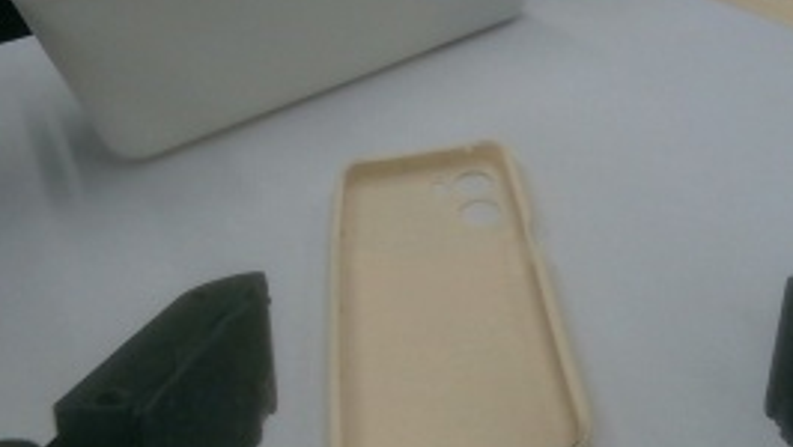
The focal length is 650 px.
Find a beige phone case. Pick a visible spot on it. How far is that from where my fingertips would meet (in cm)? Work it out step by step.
Where the fingertips would meet: pixel (512, 302), depth ≈ 11.2 cm
Beige phone case: pixel (460, 409), depth ≈ 21.7 cm
Forward = object depth - fingertip depth = 21.7 - 11.2 = 10.5 cm
Right of the fingertips ≈ -0.9 cm
Down from the fingertips ≈ 4.2 cm
Distance = √(forward² + right² + down²) = √(10.5² + (-0.9)² + 4.2²) = 11.3 cm
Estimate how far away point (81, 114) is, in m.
0.380
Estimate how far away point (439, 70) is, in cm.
37.8
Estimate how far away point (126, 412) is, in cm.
6.3
